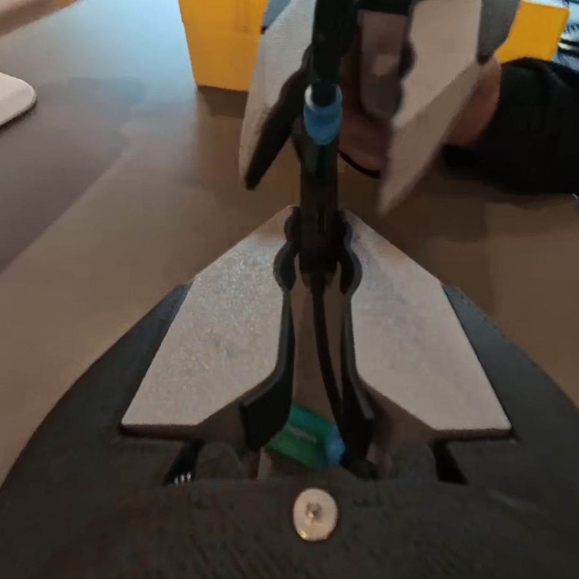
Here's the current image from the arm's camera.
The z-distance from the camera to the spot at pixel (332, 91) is 0.089 m.
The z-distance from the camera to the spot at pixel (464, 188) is 0.274 m.
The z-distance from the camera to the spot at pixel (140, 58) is 0.325 m.
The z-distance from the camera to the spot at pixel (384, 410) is 0.070 m.
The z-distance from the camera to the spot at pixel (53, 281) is 0.204 m.
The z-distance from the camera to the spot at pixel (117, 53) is 0.327 m.
